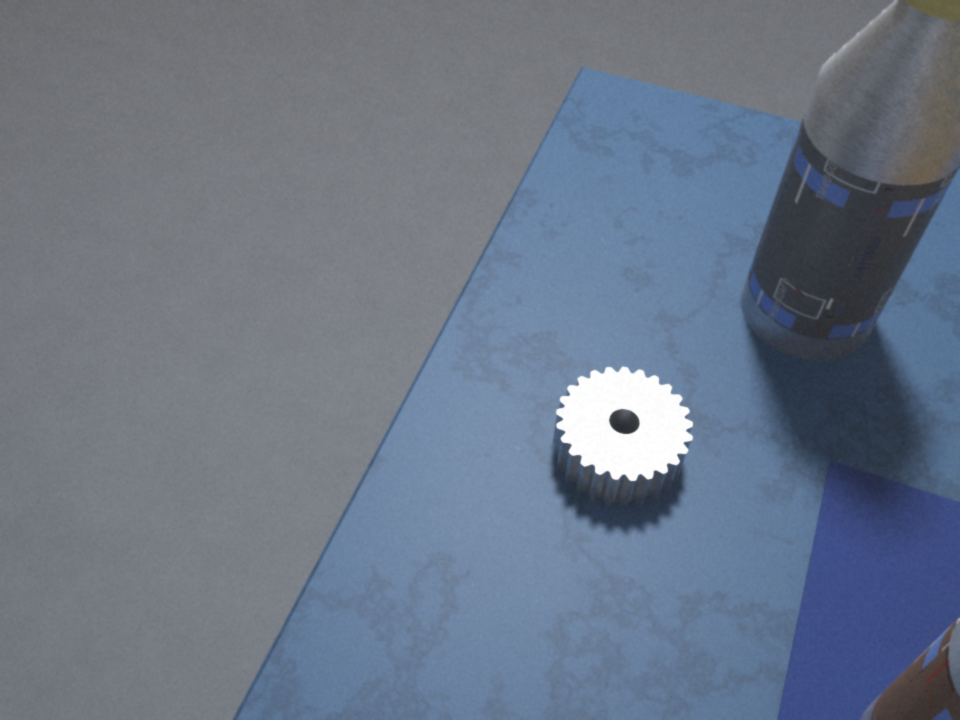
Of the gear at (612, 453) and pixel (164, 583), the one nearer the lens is the gear at (612, 453).
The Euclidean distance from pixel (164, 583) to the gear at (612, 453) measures 1078 millimeters.
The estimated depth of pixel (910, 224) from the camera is 372 millimeters.
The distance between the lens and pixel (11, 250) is 1674 millimeters.
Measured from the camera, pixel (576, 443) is 382 millimeters away.
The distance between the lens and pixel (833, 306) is 408 millimeters.
